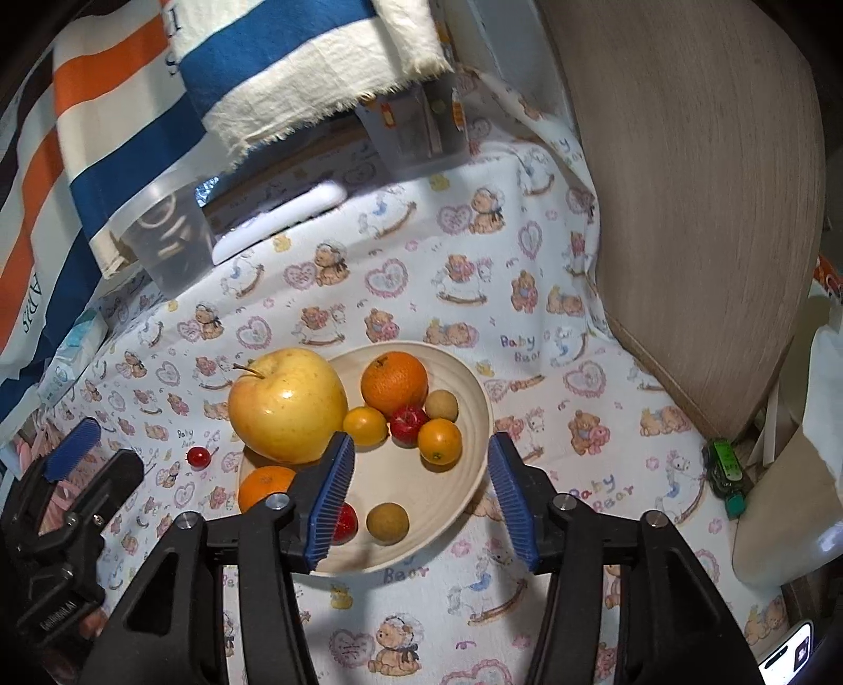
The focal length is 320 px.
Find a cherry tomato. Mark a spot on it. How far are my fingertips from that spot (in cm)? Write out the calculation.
Where the fingertips would meet: pixel (424, 444), depth ≈ 12.9 cm
Cherry tomato: pixel (405, 424), depth ≈ 20.9 cm
Ahead = object depth - fingertip depth = 20.9 - 12.9 = 8.0 cm
Right of the fingertips ≈ -1.2 cm
Down from the fingertips ≈ 0.9 cm
Straight-line distance = sqrt(ahead^2 + right^2 + down^2) = sqrt(8.0^2 + (-1.2)^2 + 0.9^2) = 8.1 cm
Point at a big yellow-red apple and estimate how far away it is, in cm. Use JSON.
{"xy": [288, 412], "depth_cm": 19.0}
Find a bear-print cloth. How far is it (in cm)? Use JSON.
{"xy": [475, 260], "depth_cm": 24.9}
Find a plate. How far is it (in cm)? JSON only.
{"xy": [390, 472], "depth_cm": 20.6}
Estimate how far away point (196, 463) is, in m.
0.257
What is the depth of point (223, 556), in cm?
5.9
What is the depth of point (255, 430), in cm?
19.1
